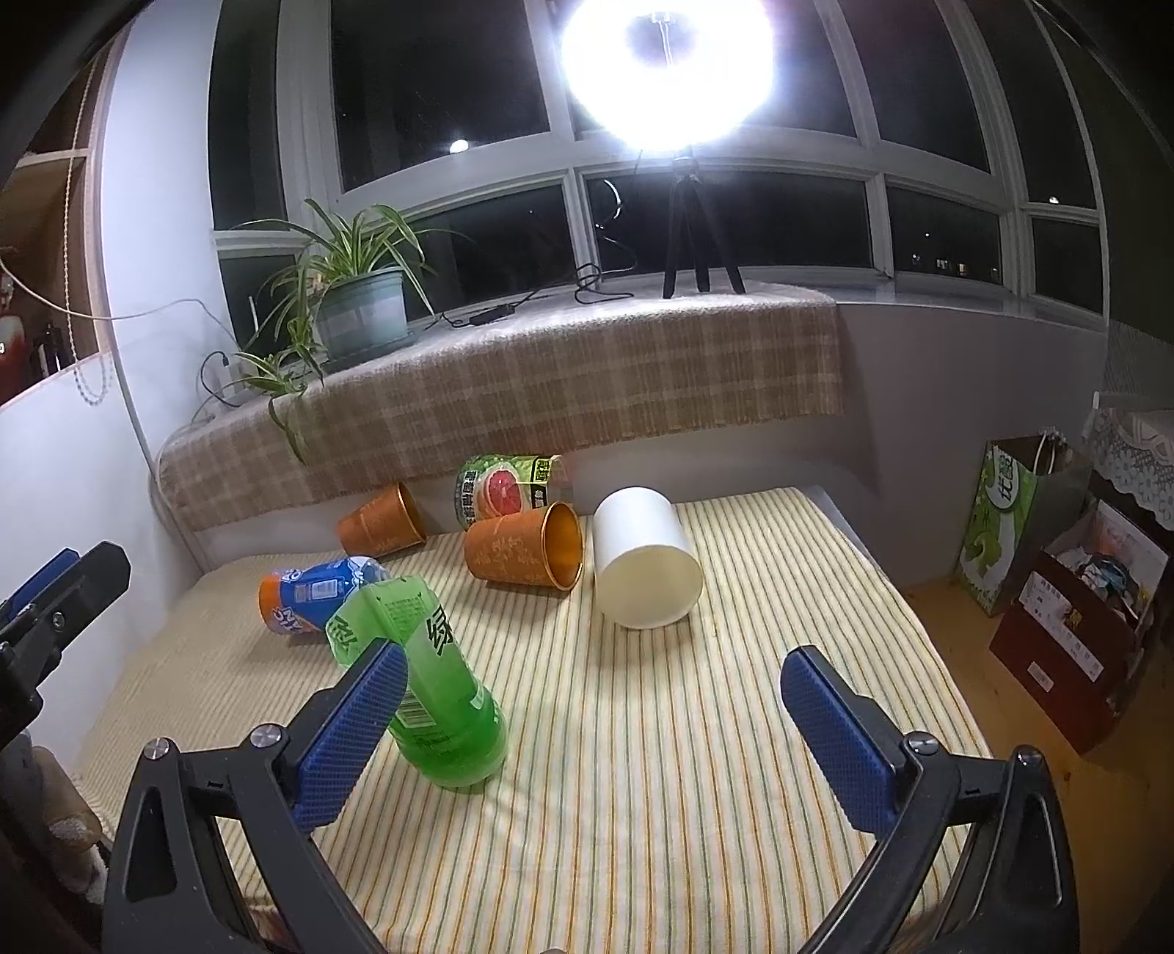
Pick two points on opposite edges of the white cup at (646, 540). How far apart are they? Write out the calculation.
Real size ≈ 11.2 cm
Edge pixels: (644, 487), (651, 629)
Apparent size = √((651 - 644)² + (629 - 487)²) = 142 px
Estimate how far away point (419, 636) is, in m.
0.19
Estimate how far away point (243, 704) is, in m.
0.29
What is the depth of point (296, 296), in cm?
44.4
